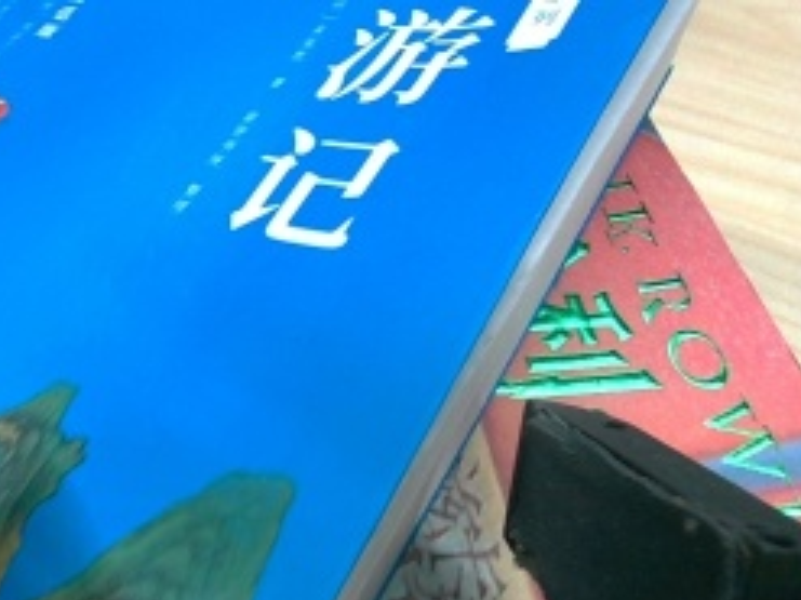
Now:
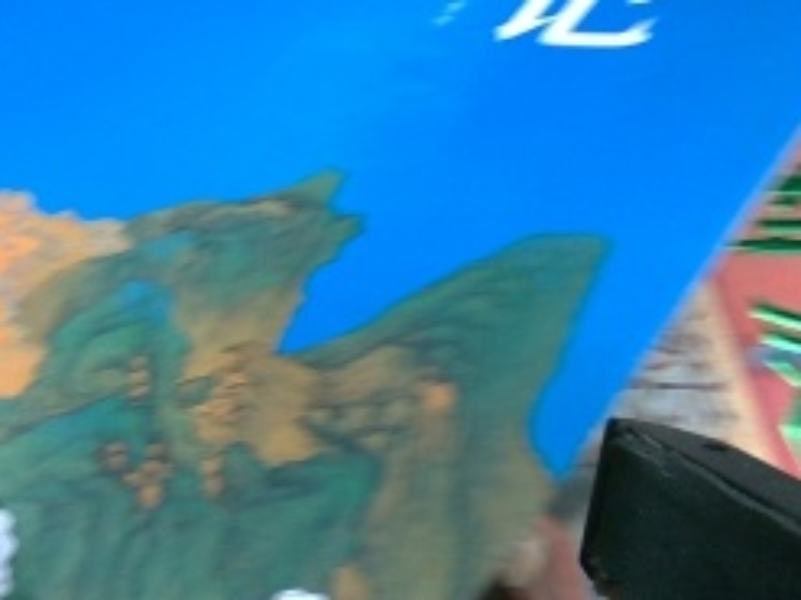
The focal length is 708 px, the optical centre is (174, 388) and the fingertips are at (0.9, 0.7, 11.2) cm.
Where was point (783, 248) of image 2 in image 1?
[558, 387]
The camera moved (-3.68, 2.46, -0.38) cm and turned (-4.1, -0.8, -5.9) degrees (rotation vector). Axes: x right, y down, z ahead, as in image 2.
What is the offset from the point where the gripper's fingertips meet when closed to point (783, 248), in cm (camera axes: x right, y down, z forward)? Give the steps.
Same point in image 1: (558, 387)
Lens distortion: small
Without the rotation = (558, 387) rotated by (4.1, 0.8, 5.9) degrees = (572, 377)
Parallax in x = 572 - 783 = -211 px
Pixels from centre = 572 - 174 = 398 px
Depth = (focal length * move right - pixels from centre * move ahead) / parallax = (708 * (-3.68) - 398 * (-0.38)) / (-211) = (-2605.44 - (-151.24)) / (-211) = -2454.2 / (-211) = 11.6 cm
Right of the camera = (x - centre x) * depth / focal length = (783 - 174) * 11.6 / 708 = 10.0 cm
Down from the camera = (y - centre y) * depth / focal length = (248 - 388) * 11.6 / 708 = -2.3 cm
From the fingertips = (right, down, depth) - fingertips = (10.0, -2.3, 11.6) - (0.9, 0.7, 11.2) = (9.1, -3.0, 0.4) cm
If I closed now, would that point be between the fingertips? no
